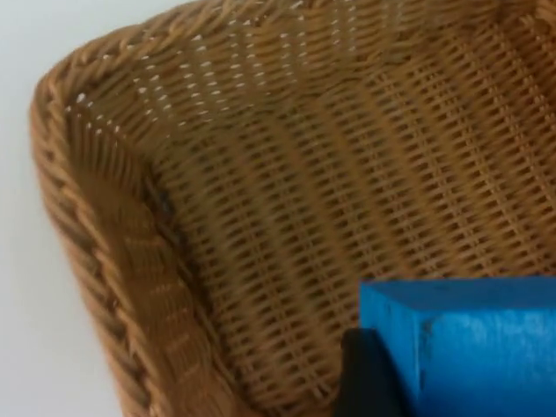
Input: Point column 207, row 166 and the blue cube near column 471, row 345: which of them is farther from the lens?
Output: point column 207, row 166
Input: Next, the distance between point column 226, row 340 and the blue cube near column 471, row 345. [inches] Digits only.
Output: 6.3
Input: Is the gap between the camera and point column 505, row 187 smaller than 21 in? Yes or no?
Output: yes
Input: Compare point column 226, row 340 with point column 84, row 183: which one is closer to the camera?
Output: point column 84, row 183
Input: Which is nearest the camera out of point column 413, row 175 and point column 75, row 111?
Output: point column 75, row 111
